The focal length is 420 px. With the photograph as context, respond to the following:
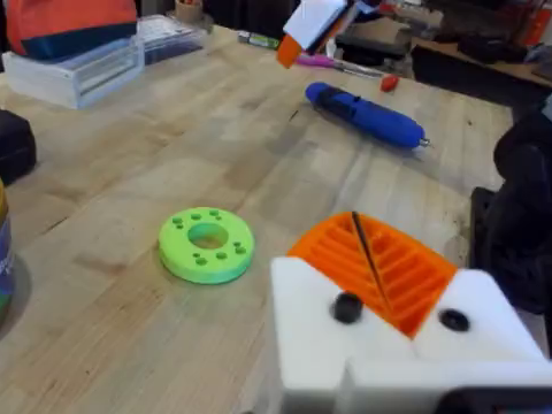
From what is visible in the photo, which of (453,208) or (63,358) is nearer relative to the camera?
(63,358)

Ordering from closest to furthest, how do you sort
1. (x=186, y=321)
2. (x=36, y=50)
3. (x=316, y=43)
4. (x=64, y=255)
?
(x=186, y=321) → (x=64, y=255) → (x=316, y=43) → (x=36, y=50)

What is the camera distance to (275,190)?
1.631 ft

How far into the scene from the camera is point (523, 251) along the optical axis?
43.3 centimetres

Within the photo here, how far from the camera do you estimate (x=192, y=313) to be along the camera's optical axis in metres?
0.336

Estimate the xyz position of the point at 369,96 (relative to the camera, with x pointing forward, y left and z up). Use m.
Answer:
(0.797, -0.174, 0.207)

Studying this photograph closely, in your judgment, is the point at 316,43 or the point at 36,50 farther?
the point at 36,50

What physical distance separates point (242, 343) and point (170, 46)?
0.624 meters

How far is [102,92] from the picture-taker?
23.98 inches

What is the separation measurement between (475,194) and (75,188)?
47.9 centimetres

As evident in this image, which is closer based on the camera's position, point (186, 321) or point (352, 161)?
point (186, 321)

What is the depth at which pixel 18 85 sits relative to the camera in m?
0.572

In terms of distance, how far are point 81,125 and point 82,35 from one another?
0.145 meters

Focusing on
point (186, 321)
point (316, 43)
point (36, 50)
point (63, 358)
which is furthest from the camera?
point (36, 50)

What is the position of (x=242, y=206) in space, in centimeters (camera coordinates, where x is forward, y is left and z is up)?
(46.1, 3.8, 0.1)

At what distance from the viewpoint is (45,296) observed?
323 mm

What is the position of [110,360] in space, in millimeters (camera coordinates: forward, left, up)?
(292, 118, -110)

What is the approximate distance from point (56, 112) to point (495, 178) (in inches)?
24.35

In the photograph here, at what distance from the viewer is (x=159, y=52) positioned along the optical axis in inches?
29.37

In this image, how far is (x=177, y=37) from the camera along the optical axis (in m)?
0.780

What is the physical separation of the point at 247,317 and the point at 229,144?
285mm

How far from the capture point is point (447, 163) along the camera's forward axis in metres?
0.629

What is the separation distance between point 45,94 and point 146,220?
29.7 centimetres
